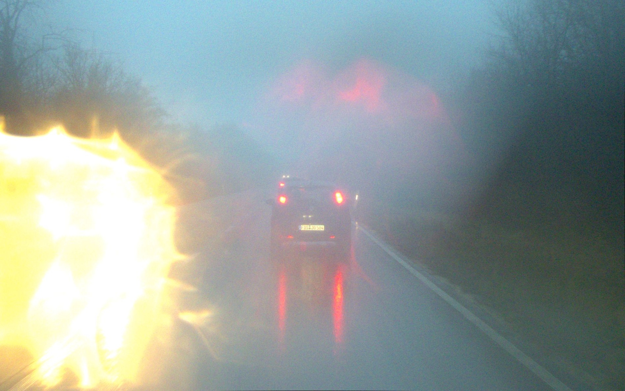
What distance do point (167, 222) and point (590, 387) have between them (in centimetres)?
1519

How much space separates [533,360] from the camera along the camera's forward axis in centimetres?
929

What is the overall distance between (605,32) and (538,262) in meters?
10.6

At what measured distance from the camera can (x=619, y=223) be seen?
24913mm

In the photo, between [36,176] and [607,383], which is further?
[36,176]

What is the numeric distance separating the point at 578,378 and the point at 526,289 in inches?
217

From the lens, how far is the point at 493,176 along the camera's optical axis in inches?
1590

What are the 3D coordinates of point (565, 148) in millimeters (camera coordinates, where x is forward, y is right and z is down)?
(27462, 6288, -1049)

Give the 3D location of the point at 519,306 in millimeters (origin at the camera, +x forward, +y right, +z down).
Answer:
(12935, 2423, 1320)

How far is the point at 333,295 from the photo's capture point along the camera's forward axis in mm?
22068

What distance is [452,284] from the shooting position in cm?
1629

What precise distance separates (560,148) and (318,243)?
8.68 meters

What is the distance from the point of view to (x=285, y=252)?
869 inches

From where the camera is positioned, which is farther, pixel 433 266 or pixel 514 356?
pixel 433 266

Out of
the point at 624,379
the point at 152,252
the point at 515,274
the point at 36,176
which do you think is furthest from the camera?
the point at 36,176

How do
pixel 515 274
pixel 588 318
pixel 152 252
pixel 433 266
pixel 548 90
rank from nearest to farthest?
pixel 588 318 < pixel 515 274 < pixel 433 266 < pixel 152 252 < pixel 548 90

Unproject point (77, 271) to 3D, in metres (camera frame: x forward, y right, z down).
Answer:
(22.43, -4.68, 1.61)

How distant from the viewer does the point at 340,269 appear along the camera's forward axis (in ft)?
72.3

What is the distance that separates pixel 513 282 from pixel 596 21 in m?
15.1

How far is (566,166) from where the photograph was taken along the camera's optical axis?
27.6 m

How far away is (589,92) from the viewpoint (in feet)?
95.5

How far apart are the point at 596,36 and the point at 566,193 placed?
412 cm
